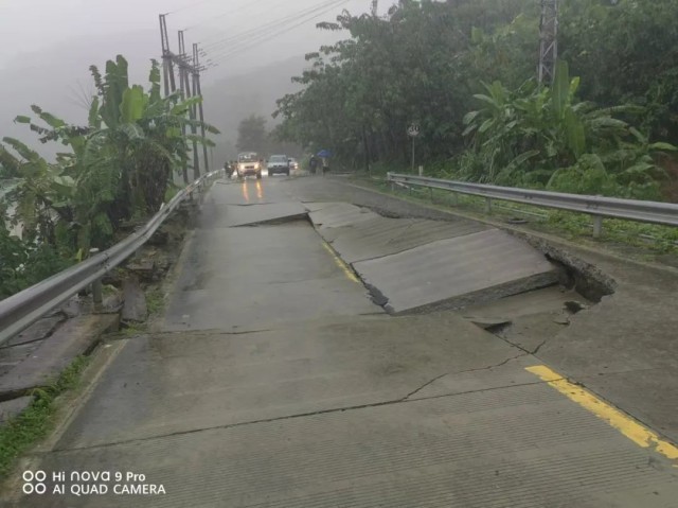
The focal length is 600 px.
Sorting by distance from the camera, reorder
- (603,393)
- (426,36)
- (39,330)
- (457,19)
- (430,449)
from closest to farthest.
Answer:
(430,449) → (603,393) → (39,330) → (426,36) → (457,19)

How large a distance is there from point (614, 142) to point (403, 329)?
50.2ft

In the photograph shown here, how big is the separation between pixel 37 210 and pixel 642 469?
14.5 meters

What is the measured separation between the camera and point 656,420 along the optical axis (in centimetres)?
376

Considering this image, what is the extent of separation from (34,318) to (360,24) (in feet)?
95.1

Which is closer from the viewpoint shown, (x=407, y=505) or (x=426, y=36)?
(x=407, y=505)

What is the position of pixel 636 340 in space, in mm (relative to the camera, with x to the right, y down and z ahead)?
(2532, 740, 5109)

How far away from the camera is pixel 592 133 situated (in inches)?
707

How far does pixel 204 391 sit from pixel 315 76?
37.6 m

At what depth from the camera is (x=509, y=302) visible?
22.7 feet

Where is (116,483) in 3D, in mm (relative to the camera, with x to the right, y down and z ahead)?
(-1244, 1277, 3346)

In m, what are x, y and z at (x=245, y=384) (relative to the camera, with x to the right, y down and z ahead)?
(-0.75, 1.04, 4.77)

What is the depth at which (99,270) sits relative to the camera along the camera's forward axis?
6926mm

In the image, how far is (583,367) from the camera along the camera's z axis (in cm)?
467

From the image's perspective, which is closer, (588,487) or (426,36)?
(588,487)

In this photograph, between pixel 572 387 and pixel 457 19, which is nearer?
pixel 572 387

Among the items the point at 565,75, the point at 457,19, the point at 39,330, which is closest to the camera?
the point at 39,330

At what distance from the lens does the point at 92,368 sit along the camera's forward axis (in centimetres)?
523

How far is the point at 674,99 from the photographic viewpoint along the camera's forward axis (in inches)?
832

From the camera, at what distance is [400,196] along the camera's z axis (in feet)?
65.9

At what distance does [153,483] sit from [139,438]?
62 centimetres

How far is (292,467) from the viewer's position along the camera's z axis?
11.2 ft

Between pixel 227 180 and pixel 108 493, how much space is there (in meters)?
38.1
